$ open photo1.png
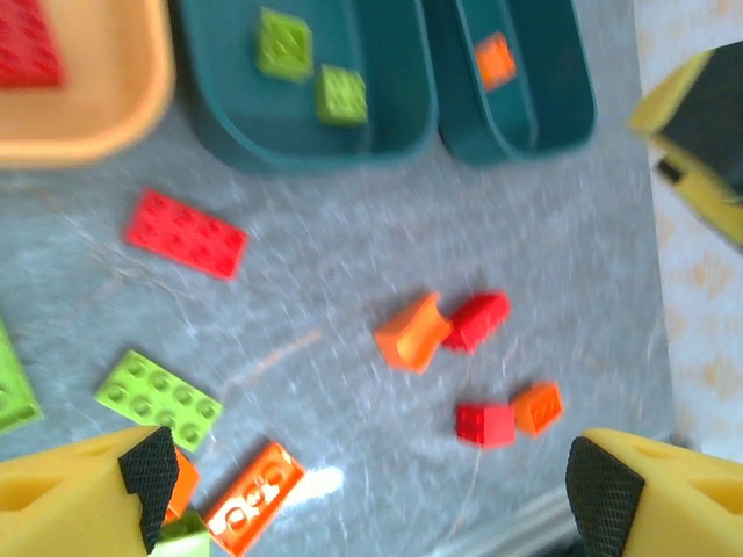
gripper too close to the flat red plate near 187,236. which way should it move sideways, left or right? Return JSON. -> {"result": "right"}
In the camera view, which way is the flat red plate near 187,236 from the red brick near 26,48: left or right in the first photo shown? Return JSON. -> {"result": "right"}
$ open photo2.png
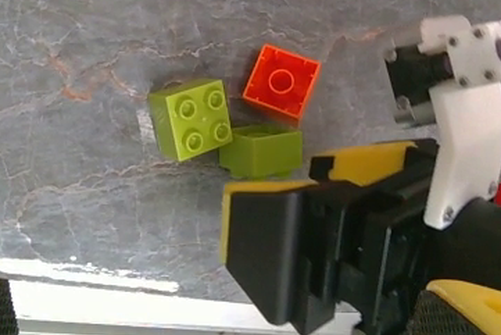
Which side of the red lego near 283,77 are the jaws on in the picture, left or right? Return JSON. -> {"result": "left"}
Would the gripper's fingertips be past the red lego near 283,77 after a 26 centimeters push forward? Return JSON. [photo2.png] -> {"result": true}
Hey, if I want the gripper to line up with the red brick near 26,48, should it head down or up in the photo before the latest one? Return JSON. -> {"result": "up"}
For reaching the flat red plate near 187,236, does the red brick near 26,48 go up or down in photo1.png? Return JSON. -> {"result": "down"}
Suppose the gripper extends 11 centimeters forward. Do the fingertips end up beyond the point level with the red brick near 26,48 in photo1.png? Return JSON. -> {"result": false}
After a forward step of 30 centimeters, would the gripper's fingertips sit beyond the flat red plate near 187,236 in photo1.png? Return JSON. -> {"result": true}
